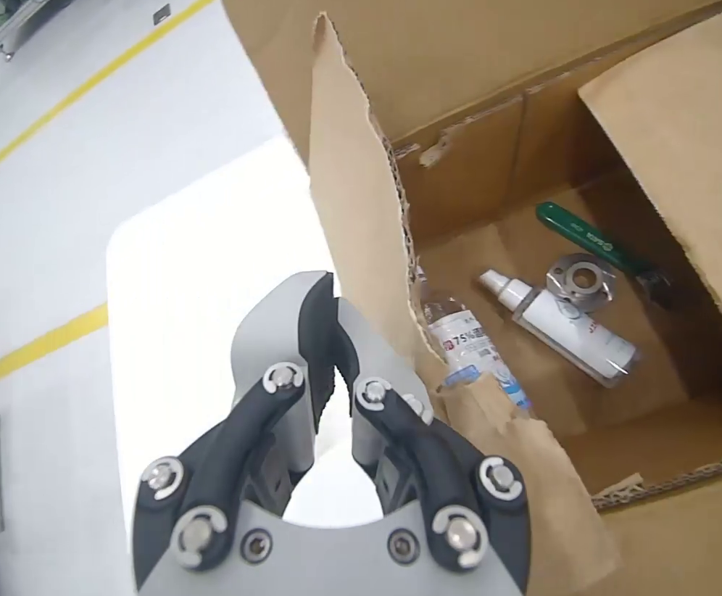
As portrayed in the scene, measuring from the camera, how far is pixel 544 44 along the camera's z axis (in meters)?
0.215

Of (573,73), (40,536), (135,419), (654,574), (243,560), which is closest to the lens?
(243,560)

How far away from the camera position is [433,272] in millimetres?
372

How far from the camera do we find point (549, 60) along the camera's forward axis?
0.722 feet

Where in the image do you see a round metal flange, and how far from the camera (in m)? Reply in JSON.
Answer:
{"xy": [580, 280], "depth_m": 0.325}

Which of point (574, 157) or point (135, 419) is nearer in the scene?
point (574, 157)

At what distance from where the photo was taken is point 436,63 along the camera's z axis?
21.9 centimetres

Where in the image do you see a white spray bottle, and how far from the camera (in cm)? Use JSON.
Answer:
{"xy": [570, 333], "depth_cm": 29.4}

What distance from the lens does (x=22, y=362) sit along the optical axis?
1.379m

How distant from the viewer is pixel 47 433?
4.068 ft

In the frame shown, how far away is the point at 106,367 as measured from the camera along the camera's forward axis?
1.239 meters

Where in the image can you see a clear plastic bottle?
(463,345)

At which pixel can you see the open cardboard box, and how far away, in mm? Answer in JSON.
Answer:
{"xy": [681, 569], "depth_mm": 138}

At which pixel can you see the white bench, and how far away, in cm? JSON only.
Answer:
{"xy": [187, 263], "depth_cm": 47.4}

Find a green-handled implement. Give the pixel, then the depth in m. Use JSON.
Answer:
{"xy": [583, 234], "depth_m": 0.330}

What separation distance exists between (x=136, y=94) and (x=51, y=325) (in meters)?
1.193

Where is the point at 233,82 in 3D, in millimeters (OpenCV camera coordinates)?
(-552, -935, 1448)

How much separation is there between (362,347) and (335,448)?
0.288 metres

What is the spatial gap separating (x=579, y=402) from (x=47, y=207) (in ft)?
7.491

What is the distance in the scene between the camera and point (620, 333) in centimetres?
31.1

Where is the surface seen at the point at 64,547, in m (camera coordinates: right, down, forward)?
(-1.070, 0.904, 1.090)

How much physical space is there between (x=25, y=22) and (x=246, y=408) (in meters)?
4.115

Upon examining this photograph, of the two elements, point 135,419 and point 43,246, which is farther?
point 43,246
